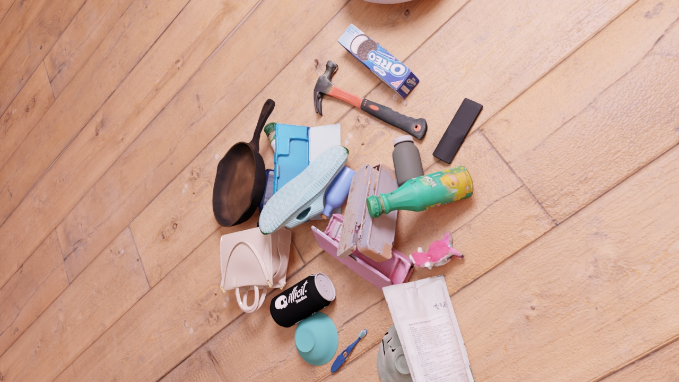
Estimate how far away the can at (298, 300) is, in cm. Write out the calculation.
Edges: (272, 318), (332, 282)
True size ≈ 16.2 cm
Size in the image = √((332 − 272)² + (318 − 282)²) = 70 px
Focal length ≈ 490 px
Distance = focal length × true size / size in the image = 490 × 16.2 / 70 = 113.4 cm
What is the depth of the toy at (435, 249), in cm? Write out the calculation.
Edges: (411, 260), (452, 237)
True size ≈ 9.6 cm
Size in the image = √((452 − 411)² + (260 − 237)²) = 47 px
Distance = focal length × true size / size in the image = 490 × 9.6 / 47 = 100.1 cm
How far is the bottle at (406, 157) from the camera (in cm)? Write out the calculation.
Edges: (401, 135), (409, 179)
True size ≈ 9.7 cm
Size in the image = √((409 − 401)² + (179 − 135)²) = 45 px
Distance = focal length × true size / size in the image = 490 × 9.7 / 45 = 105.6 cm
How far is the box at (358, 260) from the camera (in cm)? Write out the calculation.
Edges: (312, 226), (401, 283)
True size ≈ 23.2 cm
Size in the image = √((401 − 312)² + (283 − 226)²) = 106 px
Distance = focal length × true size / size in the image = 490 × 23.2 / 106 = 107.2 cm
